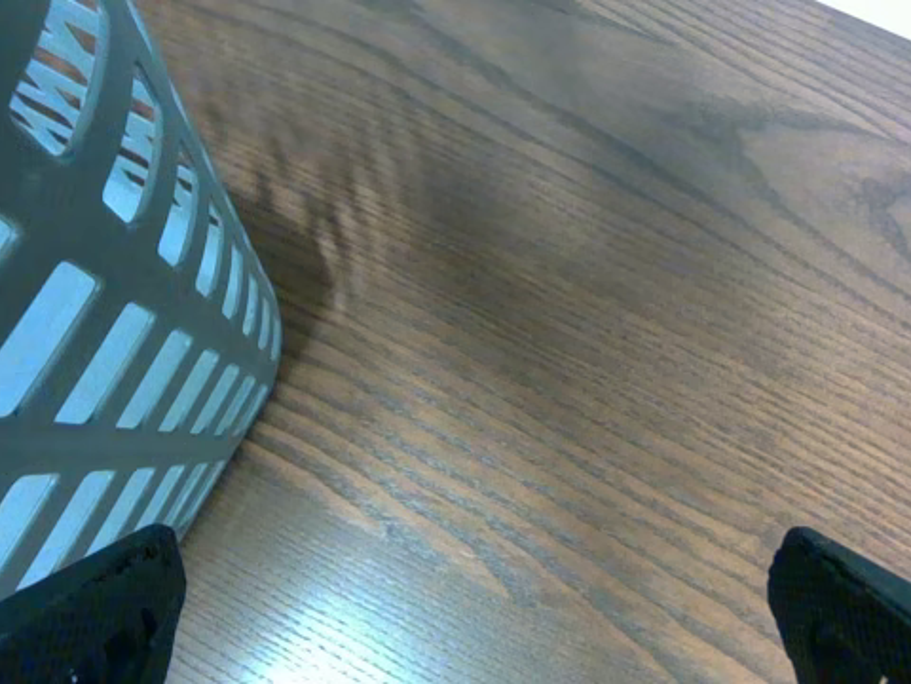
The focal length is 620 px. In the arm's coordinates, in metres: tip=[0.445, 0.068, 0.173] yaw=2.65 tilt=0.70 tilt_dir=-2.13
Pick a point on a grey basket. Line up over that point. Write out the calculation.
Grey basket: pixel (73, 323)
Spot straight below the gripper: (448, 521)
Offset right in the picture ≈ -0.066 m
Offset up in the picture ≈ 0.036 m
Picture right, in the arm's axes = (cos(yaw), sin(yaw)) = (cos(2.65), sin(2.65)) = (-0.882, 0.472)
Picture up, in the arm's axes = (-sin(yaw), cos(yaw)) = (-0.472, -0.882)
Move = offset right · picture right + offset up · picture up = -0.066 · (-0.882, 0.472) + 0.036 · (-0.472, -0.882) = (0.041, -0.063) m
Target = tip + move = (0.445, 0.068) + (0.041, -0.063) = (0.486, 0.005) m
Distance to move = √(0.041² + (-0.063)²) = 0.075 m
Lined up before the move (within 0.02 m)? 0.075 ≥ 0.02, so no
